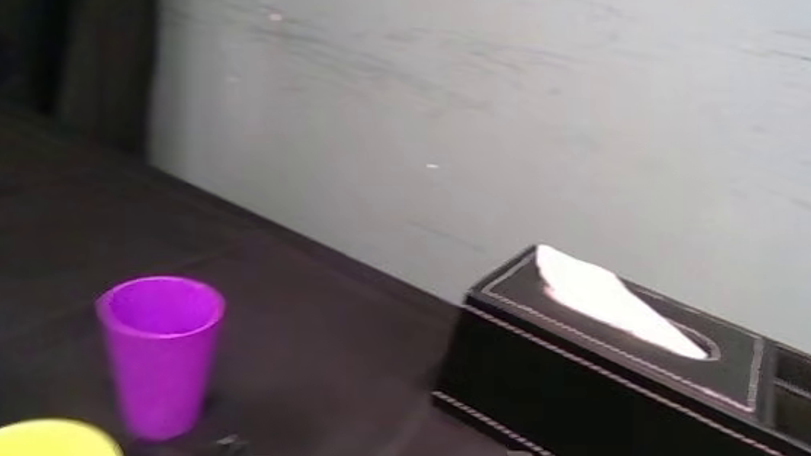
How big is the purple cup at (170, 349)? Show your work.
Real size ≈ 9.3 cm
Edge pixels: (153, 277), (190, 427)
Size in the image = √((190 - 153)² + (427 - 277)²) = 154 px
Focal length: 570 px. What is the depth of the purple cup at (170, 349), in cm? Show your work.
Distance = focal length · real size / size in the image = 570 · 9.3 / 154 = 34.4 cm
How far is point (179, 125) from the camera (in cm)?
107.3
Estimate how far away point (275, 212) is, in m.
1.002
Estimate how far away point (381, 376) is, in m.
0.433
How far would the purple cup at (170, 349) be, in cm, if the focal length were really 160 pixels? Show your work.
Distance = focal length · real size / size in the image = 160 · 9.3 / 154 = 9.7 cm
